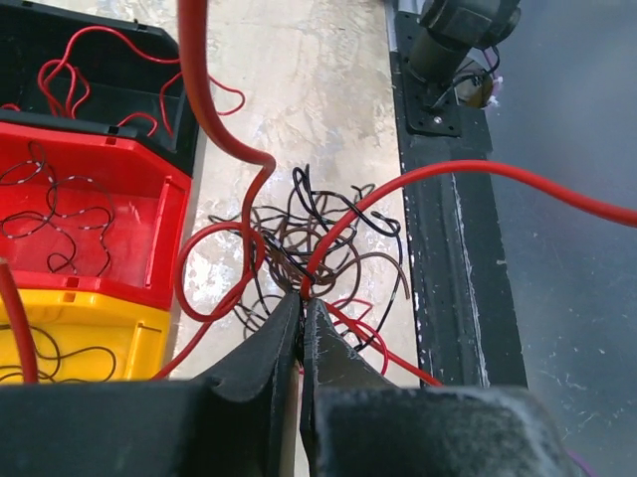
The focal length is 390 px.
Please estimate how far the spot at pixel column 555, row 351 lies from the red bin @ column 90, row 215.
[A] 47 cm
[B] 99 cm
A
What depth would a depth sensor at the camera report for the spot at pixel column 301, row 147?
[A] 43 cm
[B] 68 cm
A
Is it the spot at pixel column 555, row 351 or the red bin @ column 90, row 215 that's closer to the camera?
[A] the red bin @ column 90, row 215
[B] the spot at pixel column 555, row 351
A
